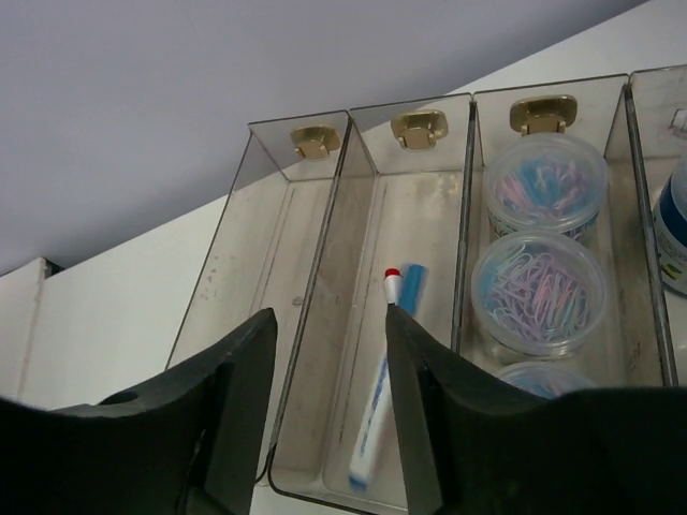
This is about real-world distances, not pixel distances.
The point at (620,21) and the point at (413,196) sit about 8.7 inches from each other.
The real-world distance between the point at (212,462) and the point at (350,424) is approximately 6.9 inches.
The camera is separated from the point at (350,424) by 9.6 inches.
The point at (311,54) sits 12.6 inches from the camera.
The point at (482,497) lies at roughly 2.2 inches from the camera.
The picture puts the point at (213,435) at a depth of 3.1 inches.
Measured from the camera, the closer of the point at (620,21) and the point at (212,462) is the point at (212,462).
